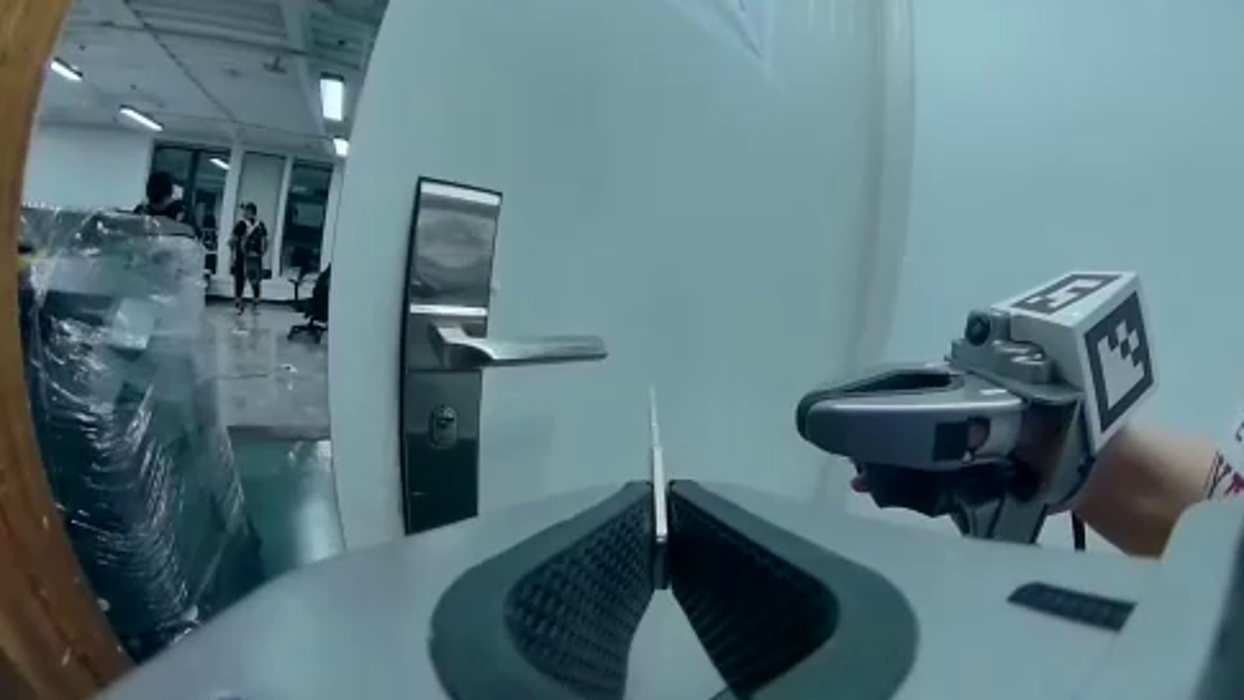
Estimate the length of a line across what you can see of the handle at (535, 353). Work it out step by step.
Real span ~ 13.2 cm
Endpoints: (435, 344), (596, 359)
Apparent span = sqrt((596 - 435)**2 + (359 - 344)**2) = 162 px
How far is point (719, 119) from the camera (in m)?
0.478
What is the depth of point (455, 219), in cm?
29.8
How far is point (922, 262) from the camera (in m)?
0.730
